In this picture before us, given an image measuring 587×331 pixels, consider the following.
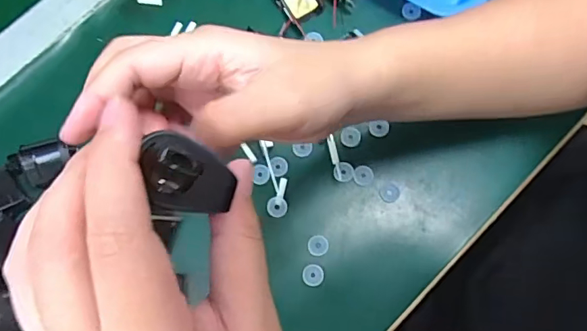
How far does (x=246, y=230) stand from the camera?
181 mm

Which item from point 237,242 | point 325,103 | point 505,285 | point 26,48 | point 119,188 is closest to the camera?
point 119,188

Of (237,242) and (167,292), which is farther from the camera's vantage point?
(237,242)

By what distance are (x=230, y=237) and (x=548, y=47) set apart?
25.9 cm

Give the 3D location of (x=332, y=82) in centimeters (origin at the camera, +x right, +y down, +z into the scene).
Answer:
(1.9, -4.1, 23.9)

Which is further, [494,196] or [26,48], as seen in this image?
[26,48]

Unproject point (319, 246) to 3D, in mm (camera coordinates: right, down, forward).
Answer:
(22, 68, 404)

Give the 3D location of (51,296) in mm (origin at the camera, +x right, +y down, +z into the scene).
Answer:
(-74, 40, 146)

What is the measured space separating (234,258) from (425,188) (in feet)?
0.898

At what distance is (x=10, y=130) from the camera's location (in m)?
0.433

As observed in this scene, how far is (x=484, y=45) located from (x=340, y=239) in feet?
0.643

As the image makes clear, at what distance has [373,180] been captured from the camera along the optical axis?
41.8cm

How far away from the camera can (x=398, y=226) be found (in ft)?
1.374

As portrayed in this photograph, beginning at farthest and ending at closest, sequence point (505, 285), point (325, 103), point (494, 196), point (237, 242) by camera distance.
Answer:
point (494, 196), point (505, 285), point (325, 103), point (237, 242)

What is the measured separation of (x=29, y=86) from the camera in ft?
1.439

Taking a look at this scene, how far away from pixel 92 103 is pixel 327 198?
23.8 cm

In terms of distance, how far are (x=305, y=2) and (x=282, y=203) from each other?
193mm

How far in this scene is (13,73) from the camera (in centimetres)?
45.4

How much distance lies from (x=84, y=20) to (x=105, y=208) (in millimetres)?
387

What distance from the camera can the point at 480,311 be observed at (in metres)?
0.355

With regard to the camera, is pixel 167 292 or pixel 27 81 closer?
pixel 167 292

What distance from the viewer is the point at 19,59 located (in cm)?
45.4

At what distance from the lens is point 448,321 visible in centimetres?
39.0
